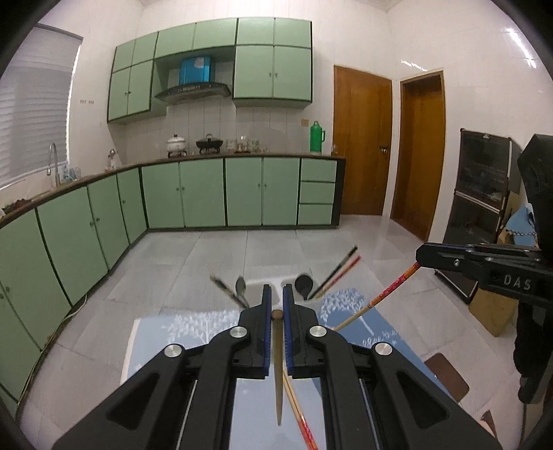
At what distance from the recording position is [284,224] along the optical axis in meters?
2.201

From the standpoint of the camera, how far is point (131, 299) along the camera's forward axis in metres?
1.101

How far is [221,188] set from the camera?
198.8cm

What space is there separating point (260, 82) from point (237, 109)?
1.834ft

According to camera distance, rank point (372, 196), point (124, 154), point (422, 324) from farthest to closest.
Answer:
point (372, 196) → point (124, 154) → point (422, 324)

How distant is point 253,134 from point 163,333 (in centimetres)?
235.8

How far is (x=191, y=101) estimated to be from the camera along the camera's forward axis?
2.028 meters

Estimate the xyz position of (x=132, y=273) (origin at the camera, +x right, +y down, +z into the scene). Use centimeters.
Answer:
(-112.6, 30.2, 136.5)

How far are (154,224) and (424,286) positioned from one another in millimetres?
2639

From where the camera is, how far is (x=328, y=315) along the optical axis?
0.452 meters

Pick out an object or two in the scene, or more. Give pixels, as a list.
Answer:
- cardboard box (494, 311)
- plain wooden chopstick (277, 367)

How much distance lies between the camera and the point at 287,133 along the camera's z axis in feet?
7.578

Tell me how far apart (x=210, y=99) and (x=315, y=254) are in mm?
2106

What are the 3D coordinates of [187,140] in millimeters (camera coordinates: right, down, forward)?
(-1074, -1134, 2219)

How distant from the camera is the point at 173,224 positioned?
2.090 m

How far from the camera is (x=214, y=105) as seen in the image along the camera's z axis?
208.9 cm

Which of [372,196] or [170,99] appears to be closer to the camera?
[170,99]

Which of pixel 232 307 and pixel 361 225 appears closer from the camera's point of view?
pixel 232 307
